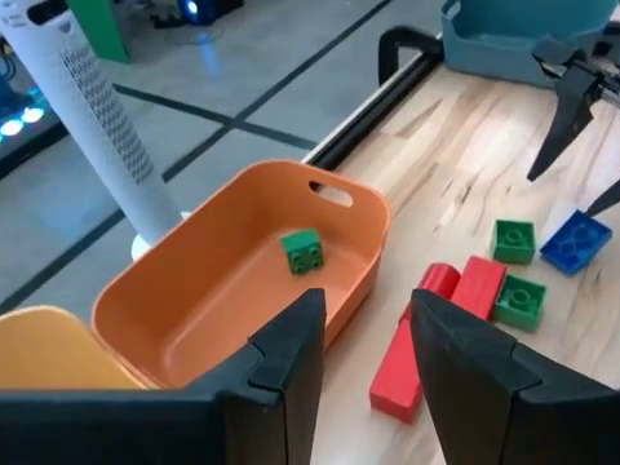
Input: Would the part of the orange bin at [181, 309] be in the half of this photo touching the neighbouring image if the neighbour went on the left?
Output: yes
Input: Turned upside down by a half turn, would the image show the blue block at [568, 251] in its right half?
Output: no
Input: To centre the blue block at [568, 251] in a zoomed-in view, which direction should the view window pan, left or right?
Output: right
